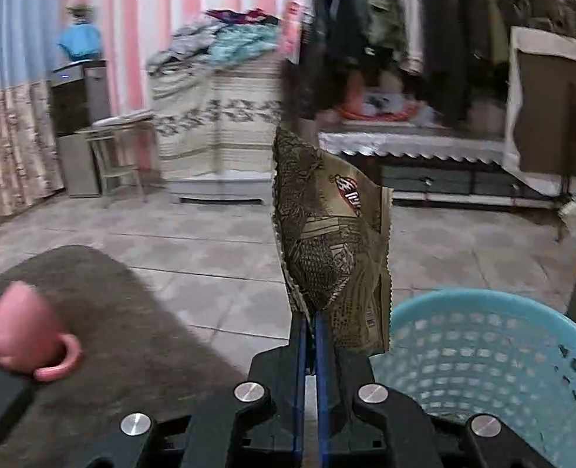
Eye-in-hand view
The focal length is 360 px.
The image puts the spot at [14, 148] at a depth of 2.05 meters.
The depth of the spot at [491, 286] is 1.16 meters.
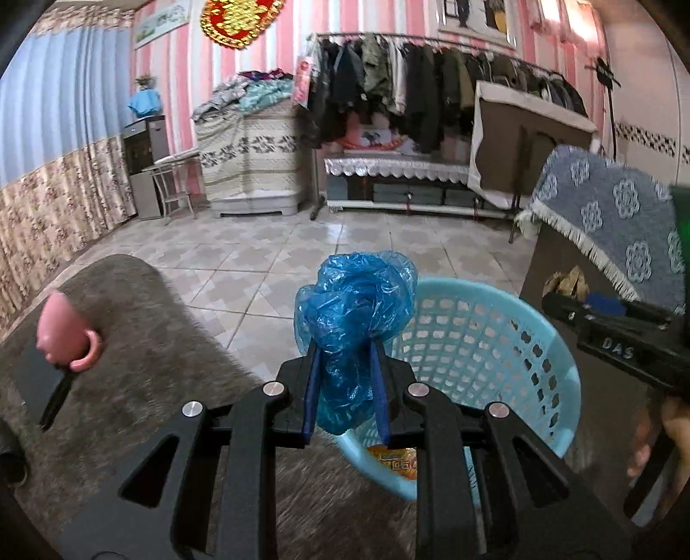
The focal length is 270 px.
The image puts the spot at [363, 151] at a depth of 1.88 meters.
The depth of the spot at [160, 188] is 1.94 meters.
